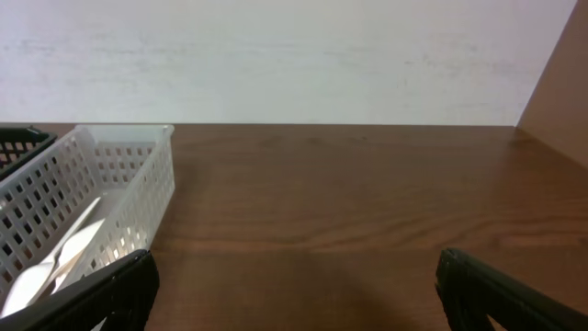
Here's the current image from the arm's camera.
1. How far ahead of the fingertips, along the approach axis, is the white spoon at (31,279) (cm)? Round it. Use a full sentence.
Depth-wise, along the approach, the white spoon at (31,279) lies in front of the fingers by 13 cm.
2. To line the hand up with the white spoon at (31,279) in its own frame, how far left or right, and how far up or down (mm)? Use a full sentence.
In the end effector's frame, pointing the fingers straight at the white spoon at (31,279) calls for a shift of 236 mm left and 134 mm down.
